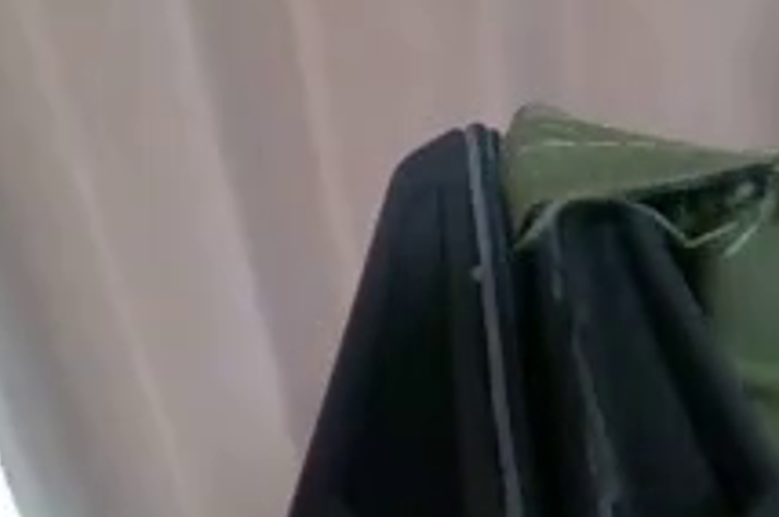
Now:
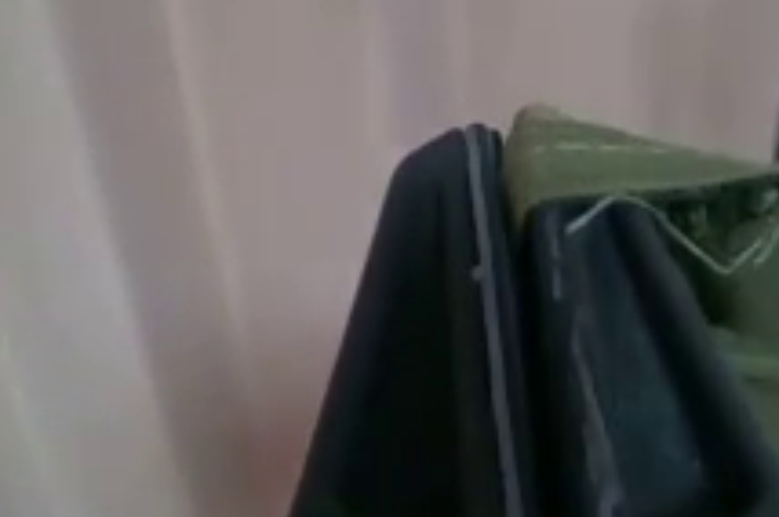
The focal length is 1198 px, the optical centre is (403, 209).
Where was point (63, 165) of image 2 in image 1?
[203, 174]
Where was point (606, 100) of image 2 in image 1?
[719, 116]
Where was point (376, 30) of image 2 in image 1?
[494, 45]
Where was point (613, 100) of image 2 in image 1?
[727, 116]
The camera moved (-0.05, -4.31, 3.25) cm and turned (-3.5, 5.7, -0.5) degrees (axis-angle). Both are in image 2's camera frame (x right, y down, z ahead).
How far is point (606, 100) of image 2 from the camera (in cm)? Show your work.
Match in image 1: (719, 116)
Lens distortion: small
With the camera's turn undone = (719, 116) rotated by (3.5, -5.7, 0.5) degrees = (597, 47)
Disparity in y = 47 − 100 = -53 px
Pixels from centre = 47 − 209 = -162 px
Depth = (focal length × move down − pixels from centre × move ahead) ÷ disparity = (1198 × (-4.31) − (-162) × 3.25) ÷ (-53) = (-5163.38 − (-526.5)) ÷ (-53) = -4636.88 ÷ (-53) = 87.5 cm
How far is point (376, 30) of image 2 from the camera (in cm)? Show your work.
Match in image 1: (494, 45)
Lens distortion: small
With the camera's turn undone = (494, 45) rotated by (3.5, -5.7, 0.5) degrees = (377, -30)
Disparity in y = -30 − 30 = -60 px
Pixels from centre = -30 − 209 = -239 px
Depth = (focal length × move down − pixels from centre × move ahead) ÷ disparity = (1198 × (-4.31) − (-239) × 3.25) ÷ (-60) = (-5163.38 − (-776.75)) ÷ (-60) = -4386.63 ÷ (-60) = 73.1 cm
